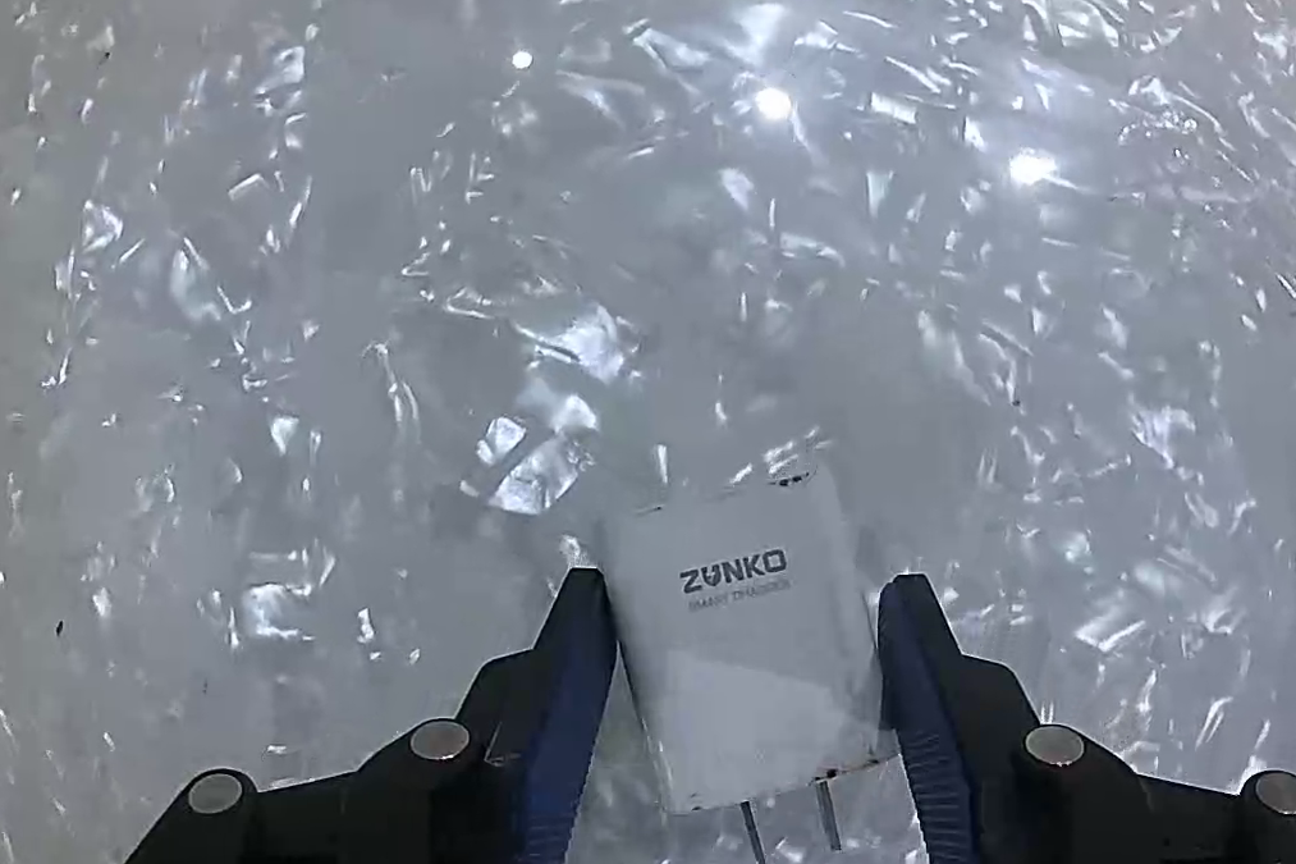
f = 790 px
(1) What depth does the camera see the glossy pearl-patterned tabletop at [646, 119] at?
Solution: 15.4 centimetres
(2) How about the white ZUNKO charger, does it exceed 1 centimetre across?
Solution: yep
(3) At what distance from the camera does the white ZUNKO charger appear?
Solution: 9.7 centimetres
